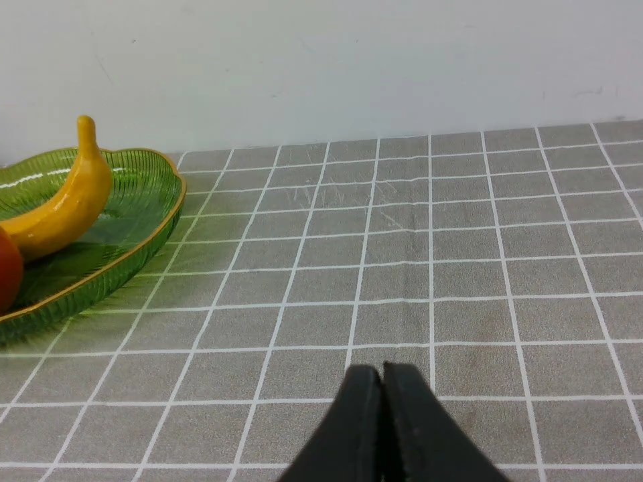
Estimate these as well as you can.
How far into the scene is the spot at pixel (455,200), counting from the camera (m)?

0.489

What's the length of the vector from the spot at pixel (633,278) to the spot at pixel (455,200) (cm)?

15.4

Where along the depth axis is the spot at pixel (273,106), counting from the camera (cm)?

60.6

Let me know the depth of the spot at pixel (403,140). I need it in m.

0.594

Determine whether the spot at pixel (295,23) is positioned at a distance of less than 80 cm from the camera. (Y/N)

Y.

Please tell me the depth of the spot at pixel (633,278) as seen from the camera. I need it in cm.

37.8

